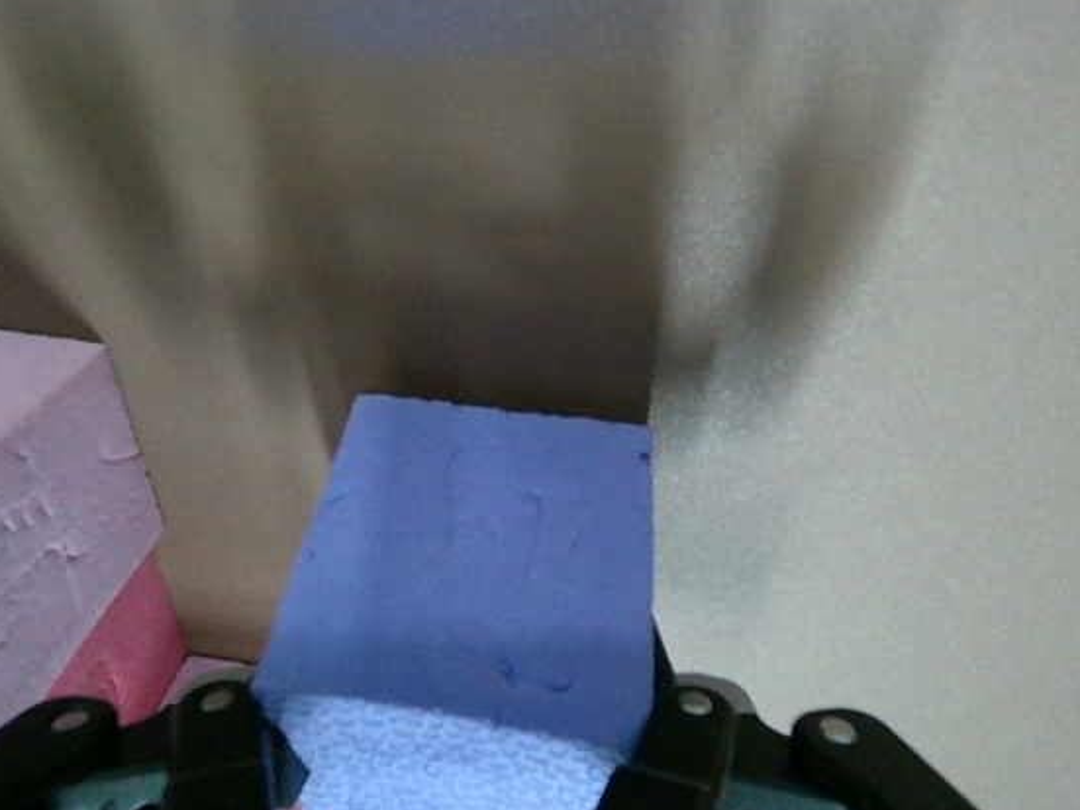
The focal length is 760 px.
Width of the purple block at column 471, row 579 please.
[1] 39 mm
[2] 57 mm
2

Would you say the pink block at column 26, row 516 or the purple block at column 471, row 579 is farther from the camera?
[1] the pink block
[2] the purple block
1

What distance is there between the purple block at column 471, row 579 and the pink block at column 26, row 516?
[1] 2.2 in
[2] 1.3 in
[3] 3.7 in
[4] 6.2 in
3

